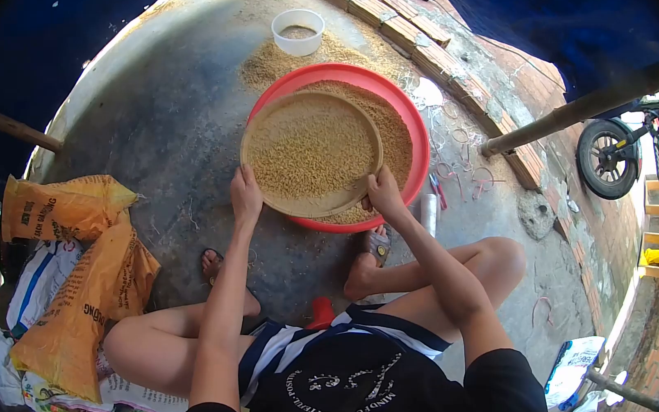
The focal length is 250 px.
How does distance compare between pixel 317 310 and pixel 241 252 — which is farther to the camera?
pixel 317 310

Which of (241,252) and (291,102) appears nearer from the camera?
(241,252)

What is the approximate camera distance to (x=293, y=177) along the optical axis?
450 mm

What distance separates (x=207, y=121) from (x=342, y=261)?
1.991 feet

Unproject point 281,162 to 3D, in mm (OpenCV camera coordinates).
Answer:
(-88, -81, 460)

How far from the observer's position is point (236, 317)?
1.211 ft

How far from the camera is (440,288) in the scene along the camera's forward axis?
37.6cm

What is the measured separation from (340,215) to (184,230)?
462mm

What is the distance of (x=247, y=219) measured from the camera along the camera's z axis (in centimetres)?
40.3

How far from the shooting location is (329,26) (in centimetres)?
81.2

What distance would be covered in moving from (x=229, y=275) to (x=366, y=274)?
1.069 feet

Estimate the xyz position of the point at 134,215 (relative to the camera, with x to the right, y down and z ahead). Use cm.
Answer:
(-64.5, 2.4, 65.1)

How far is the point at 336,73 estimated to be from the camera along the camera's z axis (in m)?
0.658

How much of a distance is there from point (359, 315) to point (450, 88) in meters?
0.814

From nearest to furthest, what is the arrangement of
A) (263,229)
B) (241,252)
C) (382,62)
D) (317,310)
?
(241,252)
(317,310)
(263,229)
(382,62)

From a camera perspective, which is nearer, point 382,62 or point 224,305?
point 224,305

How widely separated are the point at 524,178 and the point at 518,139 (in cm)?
25.1

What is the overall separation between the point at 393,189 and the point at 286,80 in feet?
1.384

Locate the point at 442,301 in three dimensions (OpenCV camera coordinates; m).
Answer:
(0.195, 0.162, 0.380)

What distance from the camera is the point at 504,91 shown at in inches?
32.06

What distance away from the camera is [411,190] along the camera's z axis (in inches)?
23.76

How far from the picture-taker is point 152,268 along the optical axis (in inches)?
24.15

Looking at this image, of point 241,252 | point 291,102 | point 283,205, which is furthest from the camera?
point 291,102
